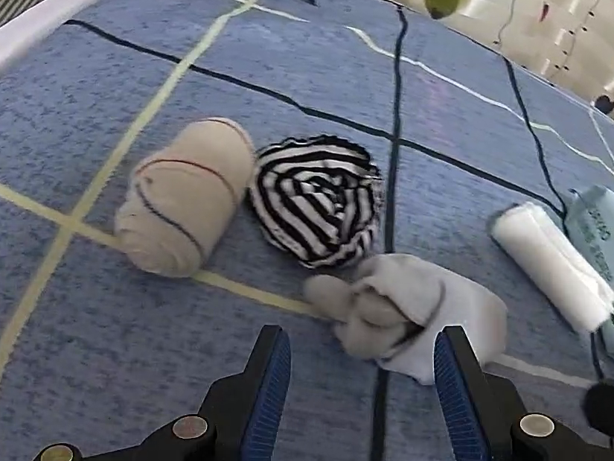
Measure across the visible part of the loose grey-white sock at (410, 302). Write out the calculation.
Real span ≈ 5.2 cm
Endpoints: (384, 369), (427, 260)
Apparent span = √((427 − 384)² + (369 − 260)²) = 117 px
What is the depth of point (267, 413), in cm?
9.2
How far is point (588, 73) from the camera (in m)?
0.670
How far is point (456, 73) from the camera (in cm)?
47.7
